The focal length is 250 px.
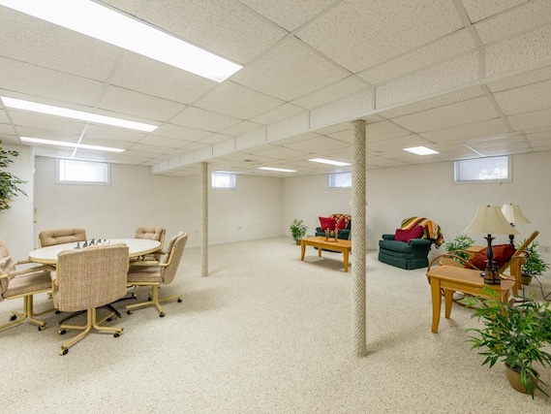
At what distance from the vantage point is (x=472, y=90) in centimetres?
203

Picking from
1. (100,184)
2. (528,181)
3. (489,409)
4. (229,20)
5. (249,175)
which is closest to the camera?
(229,20)

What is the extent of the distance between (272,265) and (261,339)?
301cm

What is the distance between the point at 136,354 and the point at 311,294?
7.95 feet

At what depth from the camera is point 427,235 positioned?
5.57m

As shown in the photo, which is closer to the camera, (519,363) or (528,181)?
(519,363)

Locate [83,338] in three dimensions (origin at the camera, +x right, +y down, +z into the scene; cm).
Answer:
(-195, 134, 246)

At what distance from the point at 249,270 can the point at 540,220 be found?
552 centimetres

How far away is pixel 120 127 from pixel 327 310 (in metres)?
3.62

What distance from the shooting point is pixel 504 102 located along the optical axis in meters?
2.31

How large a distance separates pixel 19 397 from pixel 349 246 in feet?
15.7

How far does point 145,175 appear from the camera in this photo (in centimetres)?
668

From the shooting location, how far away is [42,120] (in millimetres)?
2924

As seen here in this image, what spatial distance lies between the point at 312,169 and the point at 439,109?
15.3ft

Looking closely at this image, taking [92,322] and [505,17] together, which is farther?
[92,322]

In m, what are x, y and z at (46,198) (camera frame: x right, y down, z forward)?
(-5.01, -0.19, 5.26)

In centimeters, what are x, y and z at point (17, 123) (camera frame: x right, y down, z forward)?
(-327, -106, 303)

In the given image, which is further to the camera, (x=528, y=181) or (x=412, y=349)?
(x=528, y=181)

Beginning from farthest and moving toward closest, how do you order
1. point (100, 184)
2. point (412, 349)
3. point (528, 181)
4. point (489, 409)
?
point (100, 184) → point (528, 181) → point (412, 349) → point (489, 409)

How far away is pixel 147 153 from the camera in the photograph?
499 centimetres

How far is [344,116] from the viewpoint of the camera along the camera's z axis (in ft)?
8.18

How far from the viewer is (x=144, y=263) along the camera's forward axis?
3.15m

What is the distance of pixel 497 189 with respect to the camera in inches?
211
